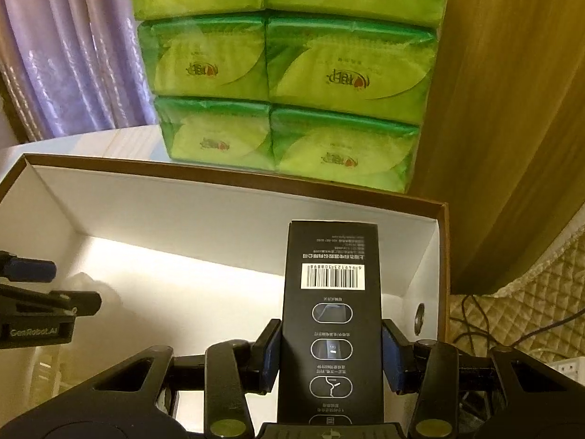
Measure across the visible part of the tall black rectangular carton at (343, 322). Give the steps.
Real size ≈ 3.7 cm
Endpoints: (282, 321), (380, 324)
Size in the image = √((380 − 282)² + (324 − 321)²) = 98 px
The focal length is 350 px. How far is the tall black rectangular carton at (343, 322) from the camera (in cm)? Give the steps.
Distance from the camera = focal length × real size / size in the image = 350 × 3.7 / 98 = 13.2 cm
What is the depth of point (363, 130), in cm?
28.6
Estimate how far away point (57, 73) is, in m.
0.976
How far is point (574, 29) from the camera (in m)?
0.289
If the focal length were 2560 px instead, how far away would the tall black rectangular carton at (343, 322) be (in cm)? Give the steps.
Distance from the camera = focal length × real size / size in the image = 2560 × 3.7 / 98 = 96.7 cm
